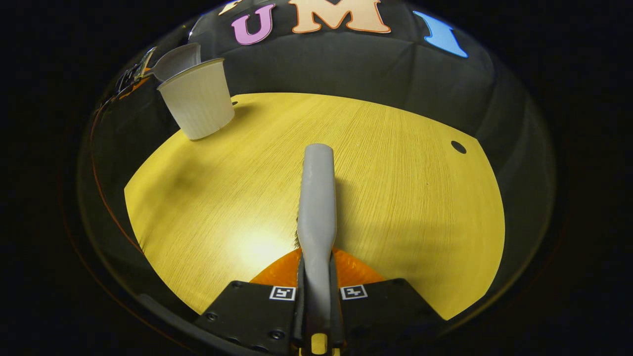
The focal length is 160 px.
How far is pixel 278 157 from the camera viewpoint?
0.786 ft

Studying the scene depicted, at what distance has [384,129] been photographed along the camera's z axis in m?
0.275

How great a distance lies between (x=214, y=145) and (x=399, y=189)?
0.353m

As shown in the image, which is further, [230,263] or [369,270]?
[230,263]

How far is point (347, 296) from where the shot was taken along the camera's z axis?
0.061 m

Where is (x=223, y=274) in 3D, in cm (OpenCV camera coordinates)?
(-11.0, 12.4, 13.2)

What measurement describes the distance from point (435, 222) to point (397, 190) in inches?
3.00

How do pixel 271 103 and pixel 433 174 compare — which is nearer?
pixel 433 174

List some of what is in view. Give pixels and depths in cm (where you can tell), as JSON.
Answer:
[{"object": "broom", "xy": [317, 198]}, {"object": "dustpan", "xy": [177, 60]}, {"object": "bin", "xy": [198, 101]}, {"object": "desktop", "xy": [395, 188], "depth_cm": 19.6}]

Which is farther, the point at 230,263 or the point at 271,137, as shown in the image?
the point at 271,137

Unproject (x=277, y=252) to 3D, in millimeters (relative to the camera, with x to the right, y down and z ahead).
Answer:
(-43, 87, 153)

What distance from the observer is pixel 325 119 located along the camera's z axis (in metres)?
0.301

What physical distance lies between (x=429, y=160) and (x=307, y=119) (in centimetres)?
25.0

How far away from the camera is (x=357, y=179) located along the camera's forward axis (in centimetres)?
20.9

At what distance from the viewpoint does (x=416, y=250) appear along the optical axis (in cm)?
14.3

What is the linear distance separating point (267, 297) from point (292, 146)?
239 millimetres

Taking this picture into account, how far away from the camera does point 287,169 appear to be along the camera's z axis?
0.223 m

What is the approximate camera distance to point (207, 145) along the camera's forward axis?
0.913 feet
